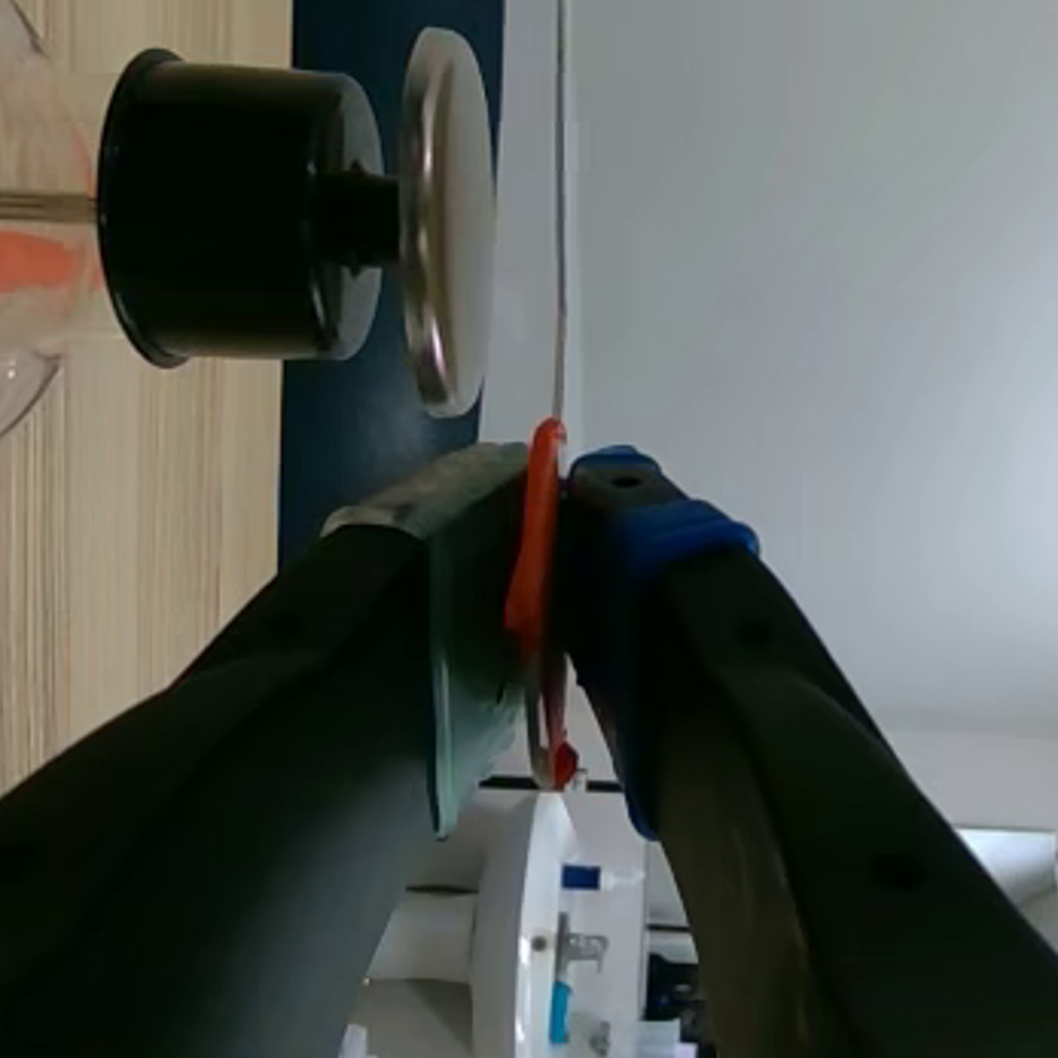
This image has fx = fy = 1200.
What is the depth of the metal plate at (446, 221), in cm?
13.9
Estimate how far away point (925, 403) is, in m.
1.587
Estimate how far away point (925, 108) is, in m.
1.184
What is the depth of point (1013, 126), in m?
1.196
